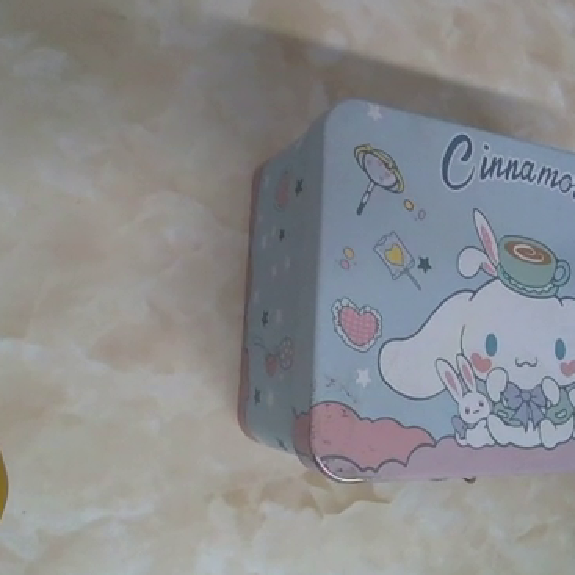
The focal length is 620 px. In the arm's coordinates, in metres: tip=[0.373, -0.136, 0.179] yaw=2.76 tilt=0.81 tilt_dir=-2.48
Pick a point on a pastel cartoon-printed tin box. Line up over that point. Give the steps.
Pastel cartoon-printed tin box: pixel (458, 317)
Spot straight below the gripper: (112, 411)
Error right in the picture ≈ 0.104 m
Error up in the picture ≈ 0.034 m
Picture right, in the arm's axes = (cos(yaw), sin(yaw)) = (cos(2.76), sin(2.76)) = (-0.928, 0.372)
Picture up, in the arm's axes = (-sin(yaw), cos(yaw)) = (-0.372, -0.928)
Move = error right × picture right + error up × picture up = 0.104 × (-0.928, 0.372) + 0.034 × (-0.372, -0.928) = (-0.109, 0.007) m
Goal = tip + move = (0.373, -0.136) + (-0.109, 0.007) = (0.264, -0.129) m
Distance to move = √((-0.109)² + 0.007²) = 0.109 m
Lined up to begin with (within 0.02 m)? 0.109 ≥ 0.02, so no
